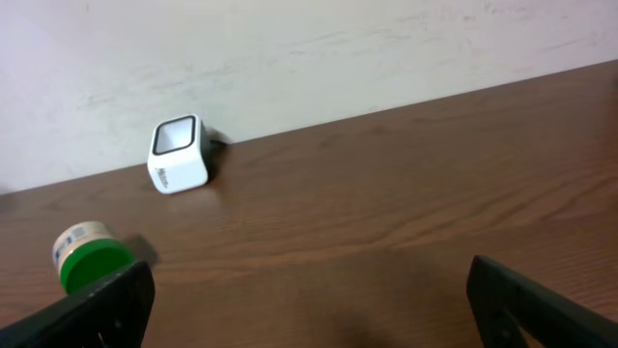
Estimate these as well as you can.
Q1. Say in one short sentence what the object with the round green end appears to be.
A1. It appears to be a small cylindrical container with a green lid.

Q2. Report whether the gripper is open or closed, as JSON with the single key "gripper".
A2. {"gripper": "open"}

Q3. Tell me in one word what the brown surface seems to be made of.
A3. Wood

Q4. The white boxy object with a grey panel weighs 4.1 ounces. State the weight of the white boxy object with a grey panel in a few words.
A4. 4.1 ounces

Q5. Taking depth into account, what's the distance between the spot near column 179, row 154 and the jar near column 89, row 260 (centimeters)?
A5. They're about 20.6 centimeters apart.

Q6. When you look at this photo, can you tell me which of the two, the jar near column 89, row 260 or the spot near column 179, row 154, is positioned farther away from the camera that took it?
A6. That's the spot near column 179, row 154.

